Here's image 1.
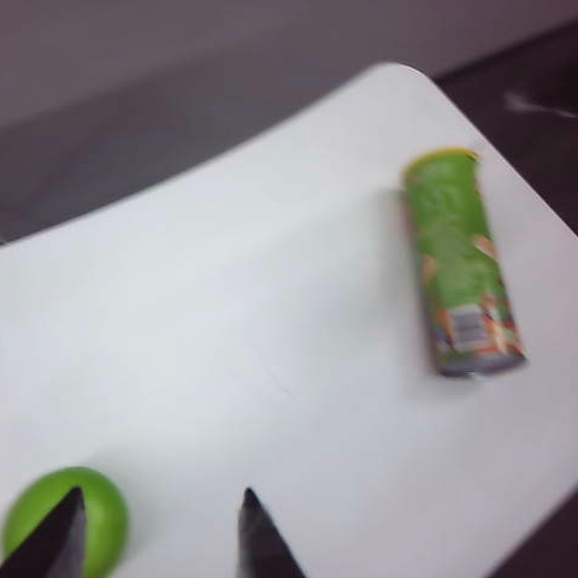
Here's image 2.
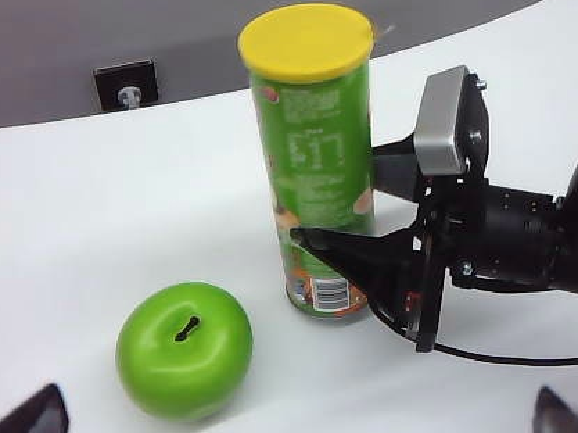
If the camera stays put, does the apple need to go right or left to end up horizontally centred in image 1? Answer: right
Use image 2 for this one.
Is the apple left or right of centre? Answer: left
